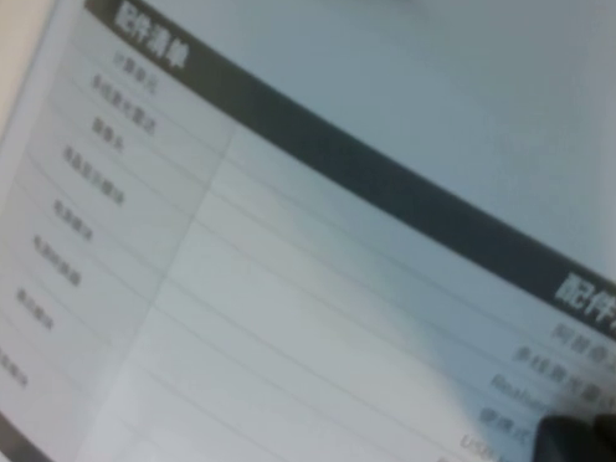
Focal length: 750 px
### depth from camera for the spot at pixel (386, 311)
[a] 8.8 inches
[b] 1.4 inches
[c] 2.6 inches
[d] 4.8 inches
d

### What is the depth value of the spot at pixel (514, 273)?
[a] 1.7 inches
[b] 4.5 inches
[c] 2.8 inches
b

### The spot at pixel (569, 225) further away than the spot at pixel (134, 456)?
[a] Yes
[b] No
b

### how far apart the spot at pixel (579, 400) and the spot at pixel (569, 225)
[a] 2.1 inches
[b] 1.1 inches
b

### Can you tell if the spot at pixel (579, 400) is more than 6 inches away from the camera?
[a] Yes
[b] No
b

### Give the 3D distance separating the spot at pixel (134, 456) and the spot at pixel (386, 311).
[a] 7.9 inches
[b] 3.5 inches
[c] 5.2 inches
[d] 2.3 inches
d

